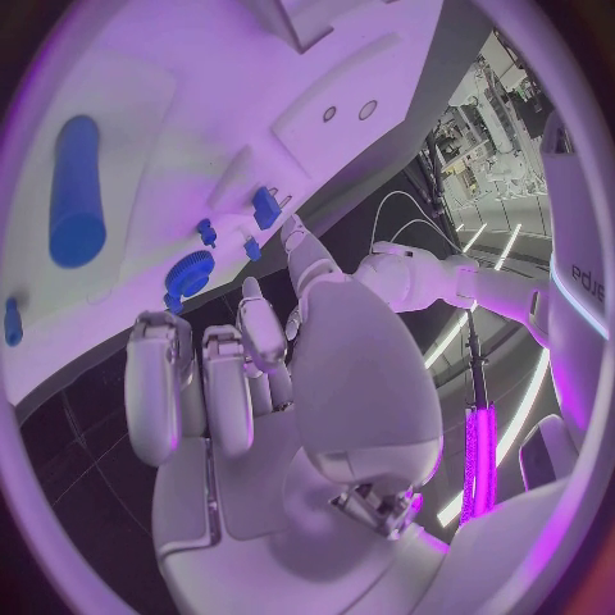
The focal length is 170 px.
depth of the point at (x=153, y=253) (metres) = 0.11
the point at (x=260, y=153) distance from lens (metres) = 0.11
which nearer the point at (x=196, y=263) vs the point at (x=285, y=145) = point at (x=285, y=145)
dist the point at (x=445, y=365) to the point at (x=285, y=145) (metres) = 3.79
relative depth the point at (x=445, y=365) wrt the point at (x=215, y=133) (metres) = 2.47
the point at (x=237, y=247) camera depth (metres) = 0.23
